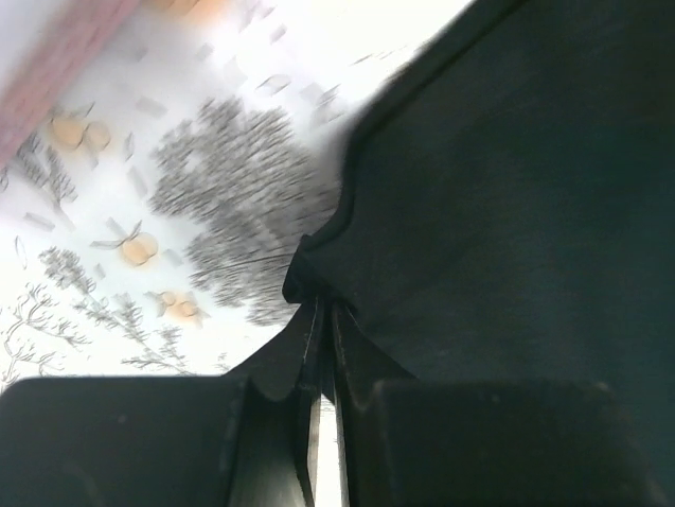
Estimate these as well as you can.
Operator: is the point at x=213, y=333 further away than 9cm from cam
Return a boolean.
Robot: True
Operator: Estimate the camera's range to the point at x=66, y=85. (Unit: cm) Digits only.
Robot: 13.5
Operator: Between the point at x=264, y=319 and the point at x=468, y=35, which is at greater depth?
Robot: point at x=264, y=319
